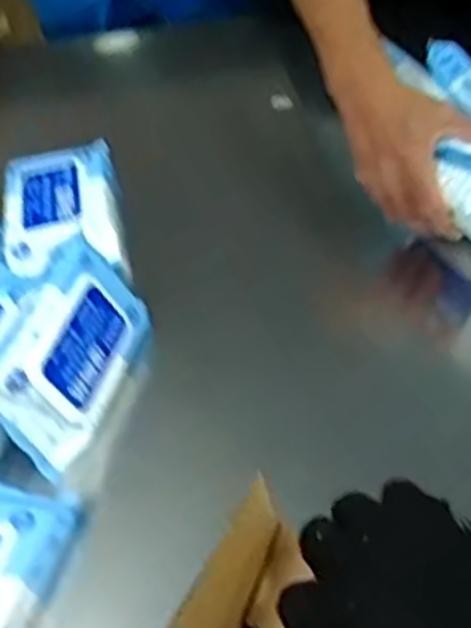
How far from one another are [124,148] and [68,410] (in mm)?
923

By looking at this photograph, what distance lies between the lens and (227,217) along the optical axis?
146.4cm

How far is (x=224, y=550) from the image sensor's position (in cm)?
43.5

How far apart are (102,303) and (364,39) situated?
0.312 m

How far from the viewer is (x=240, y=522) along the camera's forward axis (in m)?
0.442

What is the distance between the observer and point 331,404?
148.8 cm

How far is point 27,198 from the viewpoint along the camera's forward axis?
0.846 meters

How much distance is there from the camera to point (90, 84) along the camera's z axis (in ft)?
4.924

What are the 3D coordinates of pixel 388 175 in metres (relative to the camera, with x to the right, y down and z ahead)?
(0.131, -0.119, 0.689)

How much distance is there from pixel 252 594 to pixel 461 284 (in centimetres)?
43.9

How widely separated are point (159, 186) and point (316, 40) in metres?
0.849

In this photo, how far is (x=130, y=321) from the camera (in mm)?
737

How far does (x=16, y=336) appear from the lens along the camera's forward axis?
652 mm

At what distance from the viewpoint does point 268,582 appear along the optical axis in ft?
1.451

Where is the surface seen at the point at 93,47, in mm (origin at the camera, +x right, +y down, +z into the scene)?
(-246, -469, 1452)

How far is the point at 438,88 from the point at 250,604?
53.5cm

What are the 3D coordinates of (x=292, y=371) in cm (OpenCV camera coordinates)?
(10.7, 10.3, 150.5)
